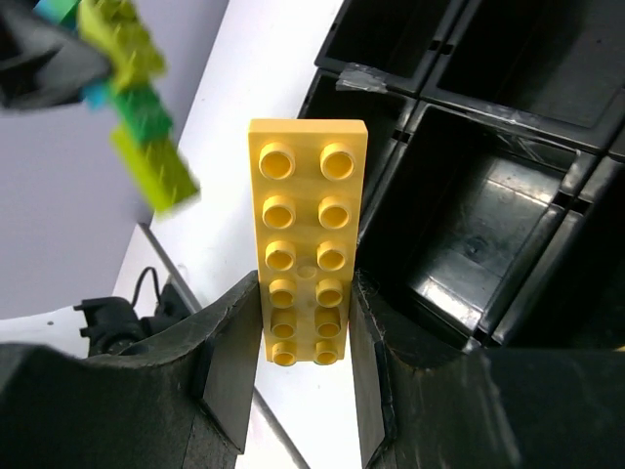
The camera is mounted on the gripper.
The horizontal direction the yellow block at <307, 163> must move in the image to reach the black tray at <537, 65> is right.
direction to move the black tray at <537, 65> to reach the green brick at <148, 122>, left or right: left
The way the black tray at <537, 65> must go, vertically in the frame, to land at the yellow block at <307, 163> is down.
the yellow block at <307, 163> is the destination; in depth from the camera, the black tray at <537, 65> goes closer
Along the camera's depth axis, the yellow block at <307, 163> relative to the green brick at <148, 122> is closer.
